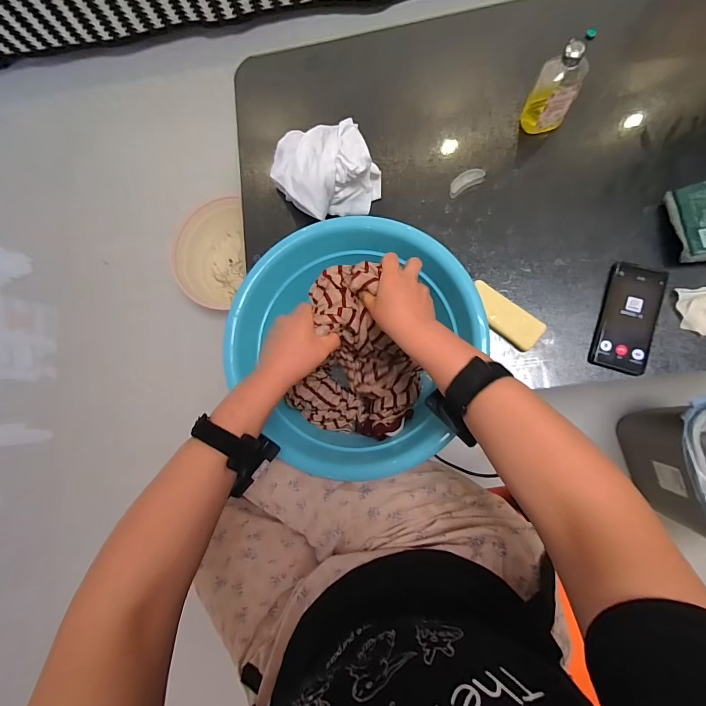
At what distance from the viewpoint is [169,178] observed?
1.60m

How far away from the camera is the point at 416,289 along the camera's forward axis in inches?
17.19

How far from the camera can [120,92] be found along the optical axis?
4.454 feet

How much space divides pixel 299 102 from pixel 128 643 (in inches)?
34.07

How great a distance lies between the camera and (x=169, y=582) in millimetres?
294

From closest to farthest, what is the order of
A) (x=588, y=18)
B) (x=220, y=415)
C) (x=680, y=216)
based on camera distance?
(x=220, y=415)
(x=680, y=216)
(x=588, y=18)

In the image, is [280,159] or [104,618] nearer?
[104,618]

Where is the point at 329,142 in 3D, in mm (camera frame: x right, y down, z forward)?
(-37, -324, 572)

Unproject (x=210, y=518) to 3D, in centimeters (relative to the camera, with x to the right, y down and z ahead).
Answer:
(-12.8, 14.8, 33.4)

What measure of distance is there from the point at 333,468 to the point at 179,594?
233 millimetres

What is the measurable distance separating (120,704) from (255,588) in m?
0.27

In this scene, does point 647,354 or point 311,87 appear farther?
point 311,87

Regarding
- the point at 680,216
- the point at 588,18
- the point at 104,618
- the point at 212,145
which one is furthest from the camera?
the point at 212,145

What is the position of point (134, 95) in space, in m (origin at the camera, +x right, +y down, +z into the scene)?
(-0.804, -0.947, 1.370)

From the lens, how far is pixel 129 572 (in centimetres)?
28.0

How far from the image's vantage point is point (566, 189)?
60.8 cm

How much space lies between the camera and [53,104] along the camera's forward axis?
1.42 m

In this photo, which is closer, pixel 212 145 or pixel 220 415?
pixel 220 415

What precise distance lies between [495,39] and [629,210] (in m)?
0.41

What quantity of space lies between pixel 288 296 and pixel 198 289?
25.91 inches

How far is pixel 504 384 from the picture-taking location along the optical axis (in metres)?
0.33

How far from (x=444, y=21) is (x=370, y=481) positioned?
0.86 meters

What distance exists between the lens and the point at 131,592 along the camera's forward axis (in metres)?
0.27
